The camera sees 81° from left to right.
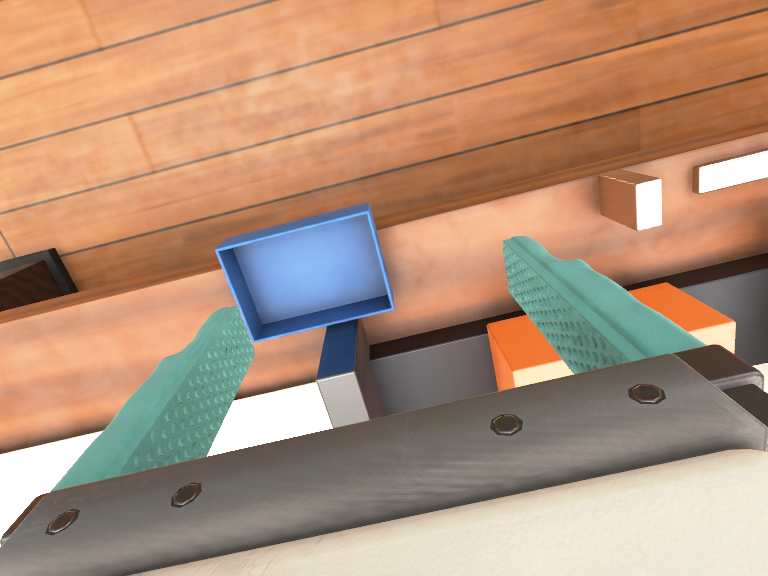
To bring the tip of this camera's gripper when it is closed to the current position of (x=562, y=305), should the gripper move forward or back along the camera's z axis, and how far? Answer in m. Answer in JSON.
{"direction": "back", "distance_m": 0.062}

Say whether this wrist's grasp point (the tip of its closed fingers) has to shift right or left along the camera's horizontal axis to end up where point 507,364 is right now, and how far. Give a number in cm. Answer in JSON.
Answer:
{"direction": "right", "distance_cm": 9.8}

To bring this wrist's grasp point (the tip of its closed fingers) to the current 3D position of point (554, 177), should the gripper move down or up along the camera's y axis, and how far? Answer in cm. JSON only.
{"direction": "up", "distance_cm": 10.6}

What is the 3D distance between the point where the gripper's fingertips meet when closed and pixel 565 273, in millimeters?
79

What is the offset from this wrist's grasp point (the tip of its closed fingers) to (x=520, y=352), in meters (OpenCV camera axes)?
(0.109, 0.045, 0.158)

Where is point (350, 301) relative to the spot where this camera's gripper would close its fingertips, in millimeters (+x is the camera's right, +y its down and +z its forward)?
(-27, 8, 230)

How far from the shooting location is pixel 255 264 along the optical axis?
400mm

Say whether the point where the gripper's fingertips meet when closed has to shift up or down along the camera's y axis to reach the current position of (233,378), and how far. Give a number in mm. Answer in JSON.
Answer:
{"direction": "down", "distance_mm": 29}

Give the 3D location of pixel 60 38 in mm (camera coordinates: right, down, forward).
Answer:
(-726, -560, 1001)

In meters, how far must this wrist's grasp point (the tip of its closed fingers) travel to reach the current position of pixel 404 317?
0.243

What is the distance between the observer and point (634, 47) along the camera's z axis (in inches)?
40.94

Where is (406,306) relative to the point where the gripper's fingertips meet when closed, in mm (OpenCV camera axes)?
(26, 13, 237)

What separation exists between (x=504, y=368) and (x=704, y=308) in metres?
0.155

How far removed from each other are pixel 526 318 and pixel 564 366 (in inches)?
2.84

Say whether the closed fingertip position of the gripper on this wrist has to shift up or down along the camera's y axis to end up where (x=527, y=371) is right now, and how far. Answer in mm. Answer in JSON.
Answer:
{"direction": "down", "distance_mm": 56}

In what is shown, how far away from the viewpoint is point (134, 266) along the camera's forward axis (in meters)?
1.200

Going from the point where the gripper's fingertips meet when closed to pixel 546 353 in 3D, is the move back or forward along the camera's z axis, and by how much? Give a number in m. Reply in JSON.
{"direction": "forward", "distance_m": 0.148}

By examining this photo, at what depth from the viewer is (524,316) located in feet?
1.287

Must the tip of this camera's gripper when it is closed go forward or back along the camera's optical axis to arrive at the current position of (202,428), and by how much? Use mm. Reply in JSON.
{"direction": "back", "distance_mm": 49}
